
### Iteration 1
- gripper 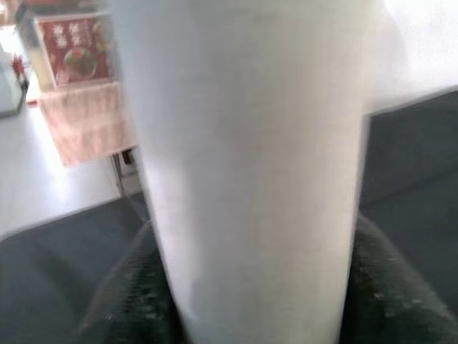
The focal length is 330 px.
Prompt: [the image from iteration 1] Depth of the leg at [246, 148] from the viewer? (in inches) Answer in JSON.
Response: {"value_in": 2.1}


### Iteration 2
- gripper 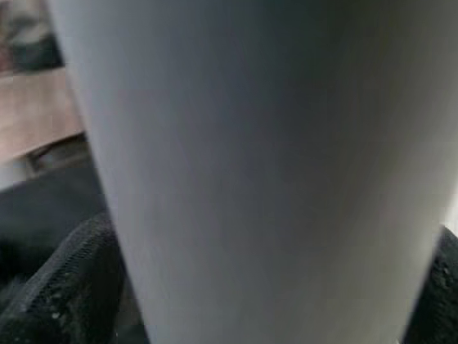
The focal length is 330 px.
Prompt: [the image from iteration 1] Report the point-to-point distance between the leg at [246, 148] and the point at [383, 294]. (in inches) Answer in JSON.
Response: {"value_in": 1.4}

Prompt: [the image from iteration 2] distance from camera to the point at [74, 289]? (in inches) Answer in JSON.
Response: {"value_in": 2.4}

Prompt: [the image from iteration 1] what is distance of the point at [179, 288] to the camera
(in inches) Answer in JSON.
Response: {"value_in": 2.4}

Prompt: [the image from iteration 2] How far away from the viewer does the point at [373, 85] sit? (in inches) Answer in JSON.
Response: {"value_in": 1.8}

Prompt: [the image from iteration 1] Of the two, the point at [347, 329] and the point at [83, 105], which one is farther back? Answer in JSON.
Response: {"value": "point at [83, 105]"}

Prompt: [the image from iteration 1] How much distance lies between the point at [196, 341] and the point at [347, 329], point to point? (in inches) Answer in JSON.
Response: {"value_in": 1.2}

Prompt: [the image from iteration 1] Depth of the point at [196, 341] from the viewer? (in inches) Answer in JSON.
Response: {"value_in": 2.5}

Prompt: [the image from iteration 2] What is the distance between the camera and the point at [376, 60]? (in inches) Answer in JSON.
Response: {"value_in": 1.7}

